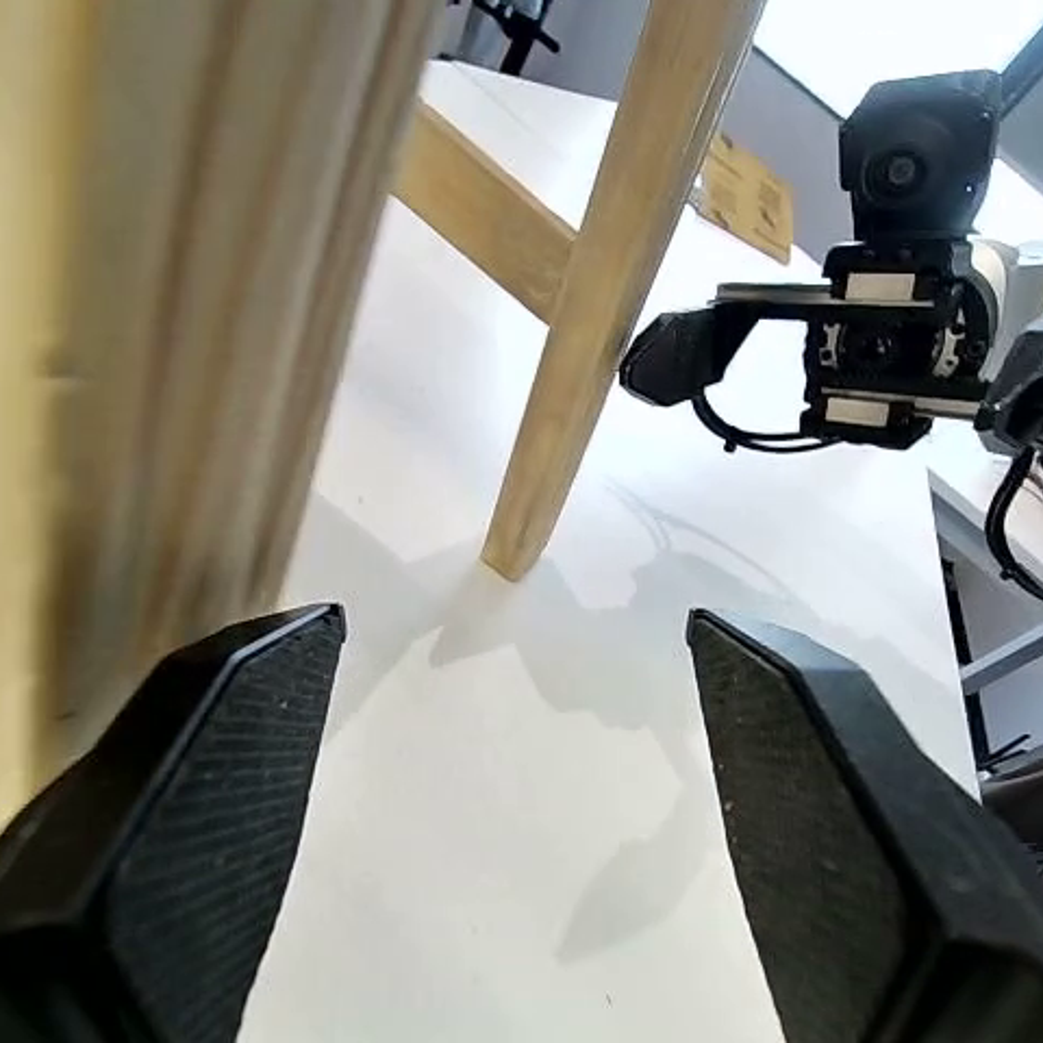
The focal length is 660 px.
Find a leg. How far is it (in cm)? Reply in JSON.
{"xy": [694, 44], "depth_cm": 15.3}
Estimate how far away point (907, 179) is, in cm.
20.5
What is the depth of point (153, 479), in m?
0.076
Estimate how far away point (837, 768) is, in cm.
6.1
